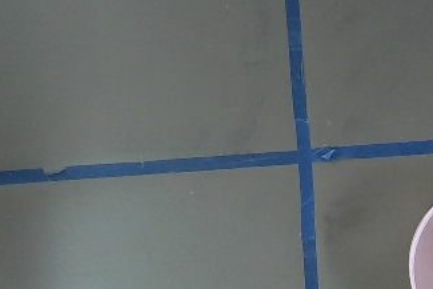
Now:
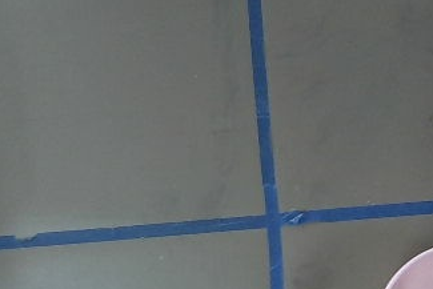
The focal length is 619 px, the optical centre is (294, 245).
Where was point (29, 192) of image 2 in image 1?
[58, 124]
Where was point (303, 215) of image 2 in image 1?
[335, 151]
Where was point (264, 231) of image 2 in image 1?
[296, 166]
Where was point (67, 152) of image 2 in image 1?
[96, 84]
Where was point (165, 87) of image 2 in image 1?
[197, 17]
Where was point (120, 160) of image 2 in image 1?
[150, 92]
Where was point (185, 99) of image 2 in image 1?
[217, 29]
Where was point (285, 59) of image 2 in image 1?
out of view
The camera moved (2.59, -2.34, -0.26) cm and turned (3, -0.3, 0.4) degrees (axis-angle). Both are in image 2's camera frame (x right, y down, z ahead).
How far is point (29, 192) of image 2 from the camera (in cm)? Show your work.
In image 1: (58, 124)
Lens distortion: small
Without the rotation = (58, 124) rotated by (-3, 0.3, -0.4) degrees = (63, 159)
Disparity in x = 63 - 29 = 34 px
Pixels from centre = 63 - 294 = -231 px
Depth = (focal length * move right - pixels from centre * move ahead) / disparity = (619 * 2.59 - (-231) * (-0.26)) / 34 = (1603.21 - 60.06) / 34 = 1543.15 / 34 = 45.4 cm
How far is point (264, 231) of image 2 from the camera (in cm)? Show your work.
In image 1: (296, 166)
Lens distortion: small
Without the rotation = (296, 166) rotated by (-3, 0.3, -0.4) degrees = (299, 199)
Disparity in x = 299 - 264 = 35 px
Pixels from centre = 299 - 294 = 5 px
Depth = (focal length * move right - pixels from centre * move ahead) / disparity = (619 * 2.59 - 5 * (-0.26)) / 35 = (1603.21 - (-1.3)) / 35 = 1604.51 / 35 = 45.8 cm
